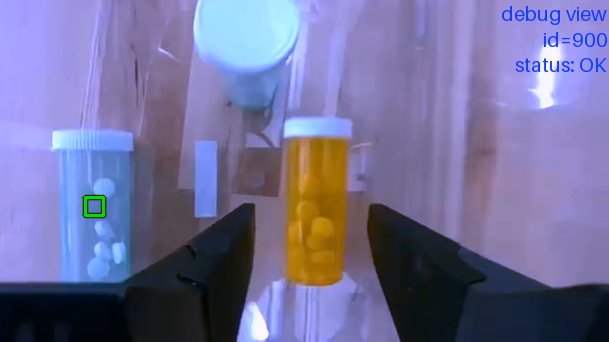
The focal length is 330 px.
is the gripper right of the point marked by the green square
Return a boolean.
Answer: true
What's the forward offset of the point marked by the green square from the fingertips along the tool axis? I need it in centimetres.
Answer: 2.1
